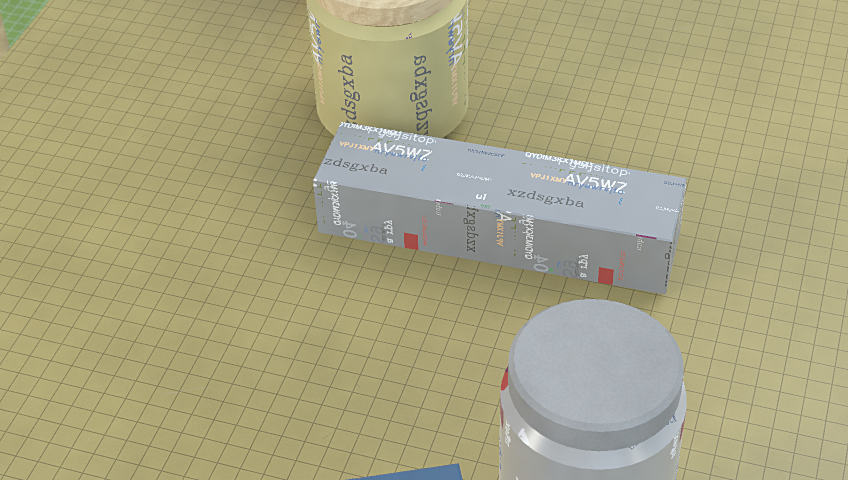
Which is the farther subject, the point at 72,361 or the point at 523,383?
the point at 72,361

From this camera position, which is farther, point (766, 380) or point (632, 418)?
point (766, 380)

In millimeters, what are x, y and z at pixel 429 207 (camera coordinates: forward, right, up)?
(775, 3, 16)

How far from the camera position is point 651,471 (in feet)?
1.841

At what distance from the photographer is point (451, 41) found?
2.670 ft

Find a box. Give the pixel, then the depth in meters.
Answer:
[501,206], 0.766 meters

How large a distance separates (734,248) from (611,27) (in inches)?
7.66

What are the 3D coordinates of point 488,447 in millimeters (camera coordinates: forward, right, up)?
(708, 30, -95)

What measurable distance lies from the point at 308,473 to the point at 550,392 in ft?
0.611

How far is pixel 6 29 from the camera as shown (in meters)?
2.474

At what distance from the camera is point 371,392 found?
0.733 metres

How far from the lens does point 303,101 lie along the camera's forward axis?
88.8cm

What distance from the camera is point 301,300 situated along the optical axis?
0.777 metres

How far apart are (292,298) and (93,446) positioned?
0.126 meters

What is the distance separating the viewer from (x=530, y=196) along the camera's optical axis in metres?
0.770

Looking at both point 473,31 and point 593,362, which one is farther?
point 473,31

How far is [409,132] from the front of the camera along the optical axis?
2.750 ft

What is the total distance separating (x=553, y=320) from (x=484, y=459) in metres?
0.148
